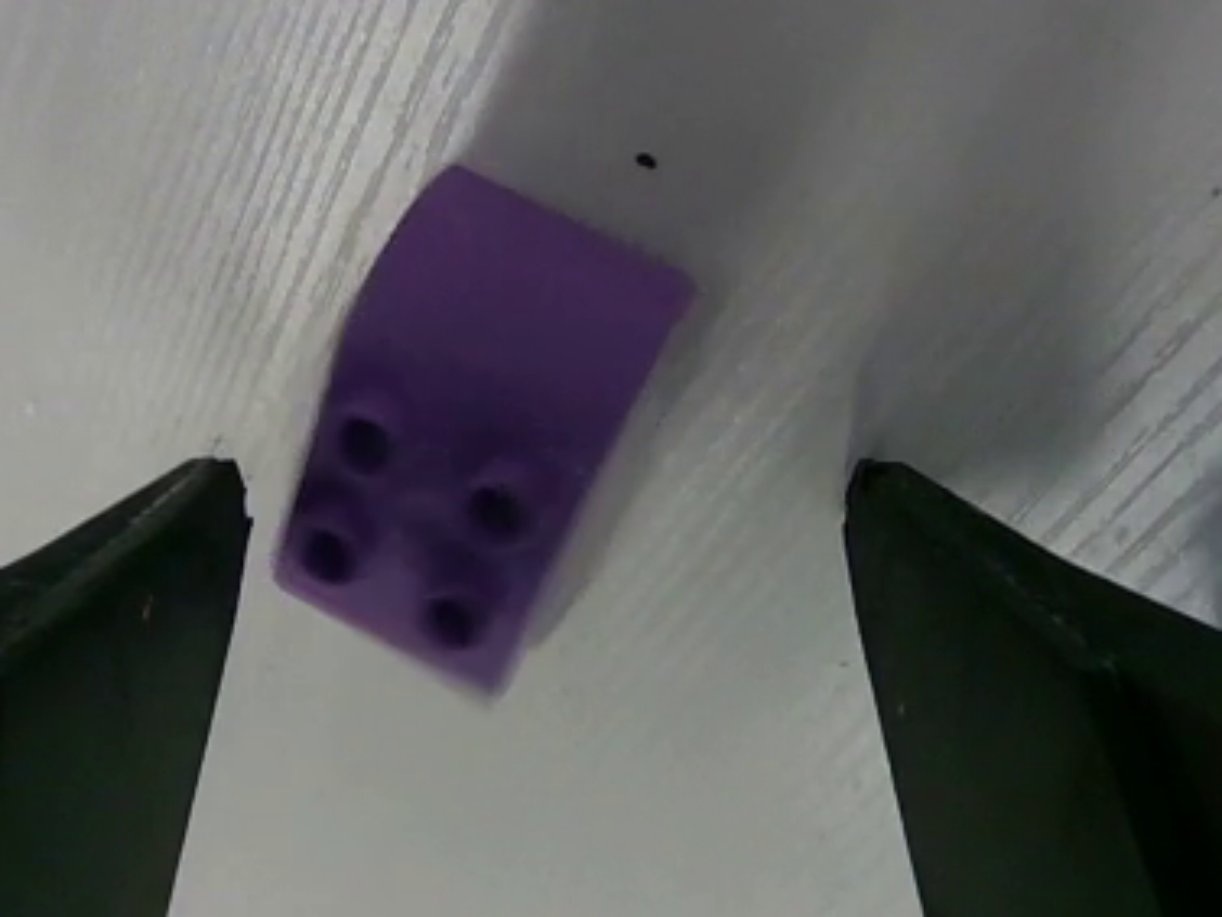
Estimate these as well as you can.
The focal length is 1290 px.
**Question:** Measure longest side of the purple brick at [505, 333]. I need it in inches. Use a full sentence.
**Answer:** Tip to tip, the purple brick at [505, 333] measures about 2.1 inches.

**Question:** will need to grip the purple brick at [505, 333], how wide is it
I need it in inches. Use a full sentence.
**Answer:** The estimated width of the purple brick at [505, 333] is 1.3 inches.

